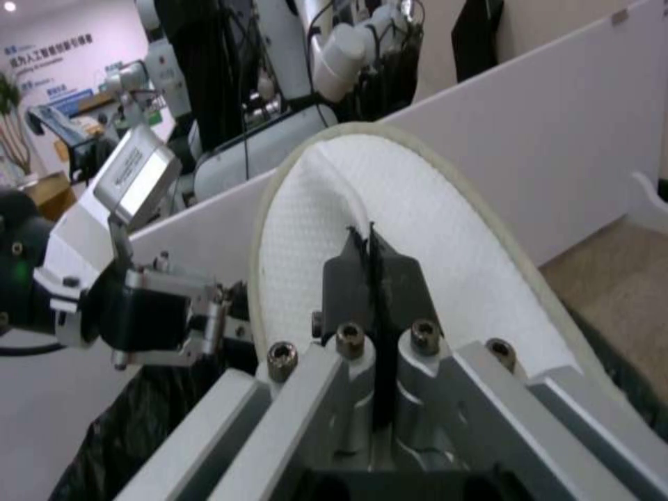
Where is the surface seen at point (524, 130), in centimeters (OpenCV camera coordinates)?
(42.3, -20.0, 75.2)

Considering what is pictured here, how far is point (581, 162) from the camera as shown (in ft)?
2.713

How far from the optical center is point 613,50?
2.565 ft

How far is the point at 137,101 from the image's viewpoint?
1.987 meters

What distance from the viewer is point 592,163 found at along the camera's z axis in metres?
0.840

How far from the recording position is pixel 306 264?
0.487 ft

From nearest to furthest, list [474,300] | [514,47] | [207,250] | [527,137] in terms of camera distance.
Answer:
1. [474,300]
2. [207,250]
3. [527,137]
4. [514,47]

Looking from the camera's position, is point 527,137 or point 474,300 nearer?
point 474,300

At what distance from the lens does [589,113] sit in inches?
31.57

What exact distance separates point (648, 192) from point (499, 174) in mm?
464

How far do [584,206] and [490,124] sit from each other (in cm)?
36.0

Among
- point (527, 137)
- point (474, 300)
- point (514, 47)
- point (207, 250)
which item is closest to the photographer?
point (474, 300)

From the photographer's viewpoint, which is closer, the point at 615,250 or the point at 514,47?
the point at 615,250

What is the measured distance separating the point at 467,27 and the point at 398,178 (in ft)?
4.875

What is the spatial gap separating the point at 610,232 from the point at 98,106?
8.487 ft

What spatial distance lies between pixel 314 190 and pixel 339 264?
4.3cm

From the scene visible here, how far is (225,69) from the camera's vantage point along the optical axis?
4.956 ft

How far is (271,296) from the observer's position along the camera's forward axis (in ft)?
0.500

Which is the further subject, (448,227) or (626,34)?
(626,34)

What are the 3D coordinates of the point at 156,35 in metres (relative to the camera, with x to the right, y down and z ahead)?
(-1.012, -0.923, 1.937)

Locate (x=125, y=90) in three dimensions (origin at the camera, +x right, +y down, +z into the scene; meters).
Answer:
(-1.154, -0.665, 1.883)

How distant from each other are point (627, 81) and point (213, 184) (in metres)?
1.102

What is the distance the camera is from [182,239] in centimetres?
57.0
